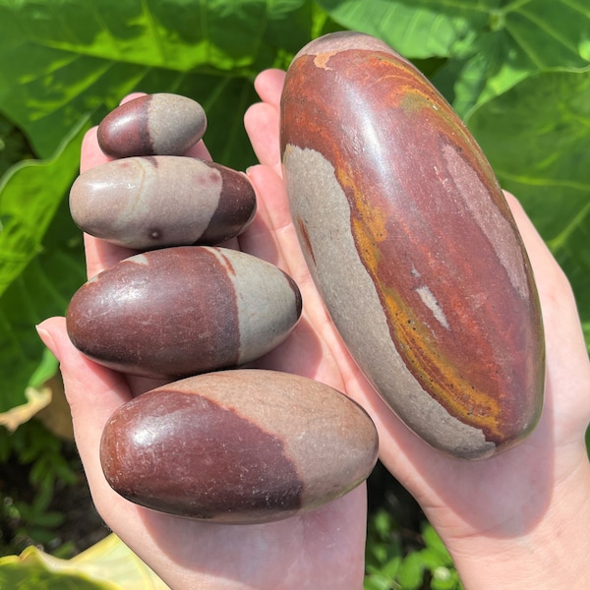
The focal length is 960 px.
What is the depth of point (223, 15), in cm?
38.1
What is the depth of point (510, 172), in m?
0.376
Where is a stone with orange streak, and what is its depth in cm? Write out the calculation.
Location: (411, 247)
Opposite edges: (323, 37), (500, 450)
Size in pixels = sqrt((500 - 323)**2 + (450 - 37)**2) = 449 px
True size ~ 13.9 cm
Distance = focal length * true size / size in pixels = 960 * 13.9 / 449 = 29.7 cm
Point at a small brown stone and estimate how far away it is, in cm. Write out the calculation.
Location: (152, 126)
Opposite edges: (97, 136), (206, 117)
Size in pixels = sqrt((206 - 97)**2 + (136 - 117)**2) = 111 px
True size ~ 3.9 cm
Distance = focal length * true size / size in pixels = 960 * 3.9 / 111 = 33.7 cm
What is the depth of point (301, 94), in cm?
31.7
